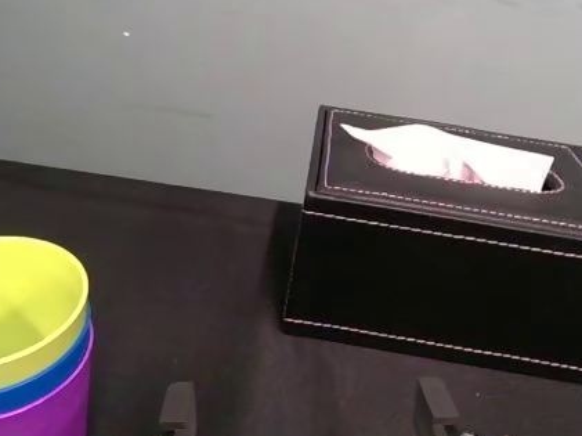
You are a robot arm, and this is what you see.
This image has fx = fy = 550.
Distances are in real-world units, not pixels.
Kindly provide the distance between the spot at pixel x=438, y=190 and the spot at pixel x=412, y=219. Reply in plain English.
That's roughly 1.2 inches.

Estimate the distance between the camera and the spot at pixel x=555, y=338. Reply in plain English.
That's 11.9 inches.

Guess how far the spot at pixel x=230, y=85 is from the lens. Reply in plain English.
Around 26.2 inches.

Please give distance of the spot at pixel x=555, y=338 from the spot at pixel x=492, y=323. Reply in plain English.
They're about 1.4 inches apart.

